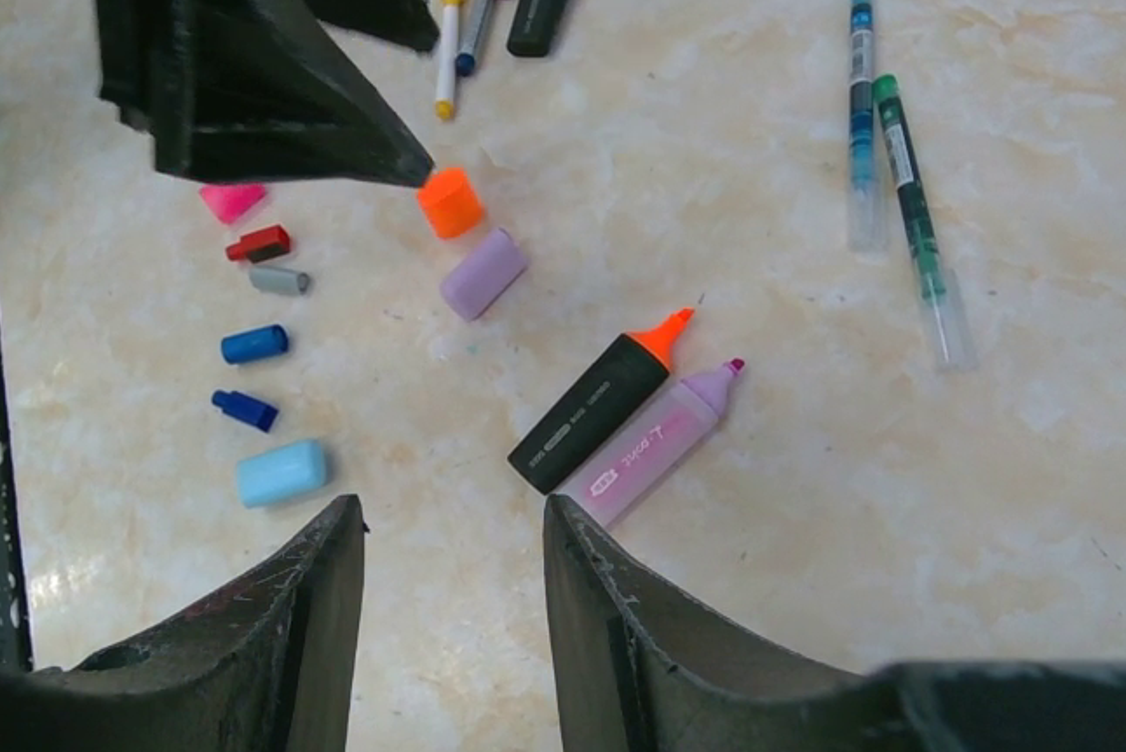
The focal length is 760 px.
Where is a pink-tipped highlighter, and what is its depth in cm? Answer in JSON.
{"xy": [630, 464], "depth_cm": 30.0}
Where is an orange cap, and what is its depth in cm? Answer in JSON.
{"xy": [450, 205], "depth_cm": 35.8}
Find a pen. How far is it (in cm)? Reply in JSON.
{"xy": [938, 283], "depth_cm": 29.7}
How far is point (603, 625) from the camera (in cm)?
8.6
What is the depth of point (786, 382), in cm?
30.8
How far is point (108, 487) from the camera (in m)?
0.387
